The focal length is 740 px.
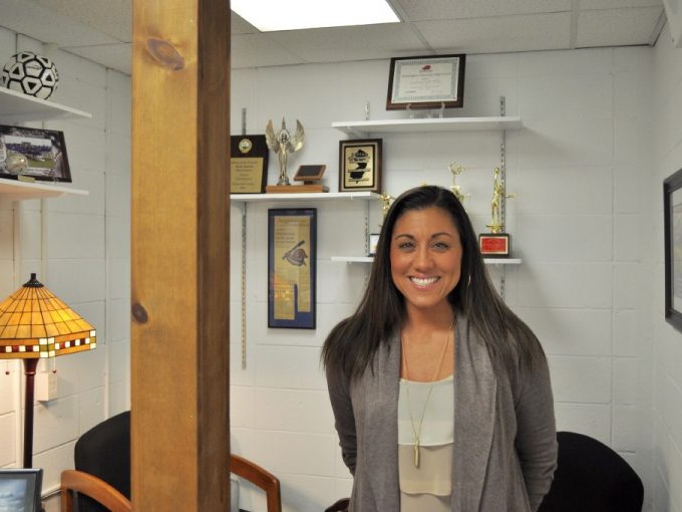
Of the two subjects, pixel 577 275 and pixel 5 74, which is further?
pixel 577 275

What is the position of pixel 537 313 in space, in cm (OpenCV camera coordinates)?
(85, 25, 319)

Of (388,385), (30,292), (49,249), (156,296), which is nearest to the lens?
(156,296)

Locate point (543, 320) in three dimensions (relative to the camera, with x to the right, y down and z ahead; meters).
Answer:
(0.87, 0.28, 3.18)

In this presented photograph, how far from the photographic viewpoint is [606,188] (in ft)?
10.2

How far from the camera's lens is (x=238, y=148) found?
353 cm

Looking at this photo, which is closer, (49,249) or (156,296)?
(156,296)

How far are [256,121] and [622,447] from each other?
220 cm

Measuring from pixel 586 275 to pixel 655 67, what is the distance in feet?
2.91

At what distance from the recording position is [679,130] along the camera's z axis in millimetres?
2389

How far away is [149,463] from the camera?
1120 millimetres

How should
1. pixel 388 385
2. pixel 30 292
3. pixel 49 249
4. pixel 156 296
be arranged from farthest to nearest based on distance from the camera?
pixel 49 249 → pixel 30 292 → pixel 388 385 → pixel 156 296

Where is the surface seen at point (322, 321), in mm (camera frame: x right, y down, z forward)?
(-88, 311, 3489)

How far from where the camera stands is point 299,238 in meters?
3.49

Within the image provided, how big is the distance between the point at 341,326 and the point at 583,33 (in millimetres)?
1722

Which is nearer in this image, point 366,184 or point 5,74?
point 5,74

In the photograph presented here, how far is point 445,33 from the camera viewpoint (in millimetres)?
2943

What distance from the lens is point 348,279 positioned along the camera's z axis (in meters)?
3.44

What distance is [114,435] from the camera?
9.36 ft

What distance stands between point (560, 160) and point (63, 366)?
2.30m

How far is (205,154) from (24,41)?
224 centimetres

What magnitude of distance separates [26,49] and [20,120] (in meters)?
0.35

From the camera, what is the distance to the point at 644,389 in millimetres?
3081
